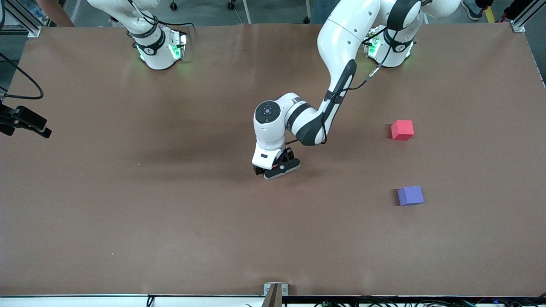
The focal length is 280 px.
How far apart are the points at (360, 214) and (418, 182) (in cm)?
26.7
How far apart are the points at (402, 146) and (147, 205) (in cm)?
103.1
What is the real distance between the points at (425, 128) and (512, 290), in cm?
62.9
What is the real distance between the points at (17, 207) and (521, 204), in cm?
189.9
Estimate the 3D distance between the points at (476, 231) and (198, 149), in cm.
109.5
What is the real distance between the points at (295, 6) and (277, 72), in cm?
152.8
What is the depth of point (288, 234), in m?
1.02
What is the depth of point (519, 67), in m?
1.28
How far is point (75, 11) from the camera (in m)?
2.51
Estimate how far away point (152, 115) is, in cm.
121.5
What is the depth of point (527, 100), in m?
1.20
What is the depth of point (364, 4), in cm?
66.7
